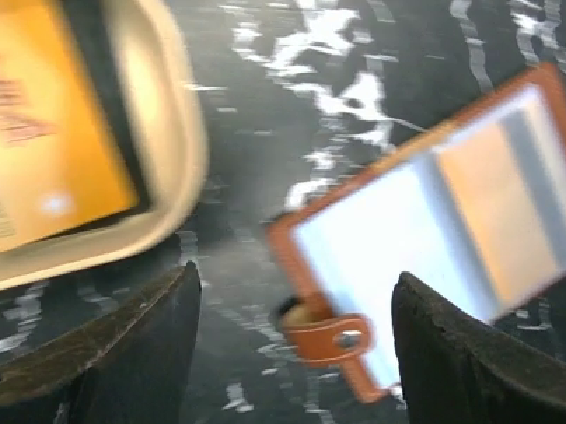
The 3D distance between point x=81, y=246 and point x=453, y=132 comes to 164 mm.
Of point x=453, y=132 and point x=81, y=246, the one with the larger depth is point x=453, y=132.
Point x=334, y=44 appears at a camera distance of 237 mm.
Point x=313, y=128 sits 242 mm from the camera.
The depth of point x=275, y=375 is 261 mm.
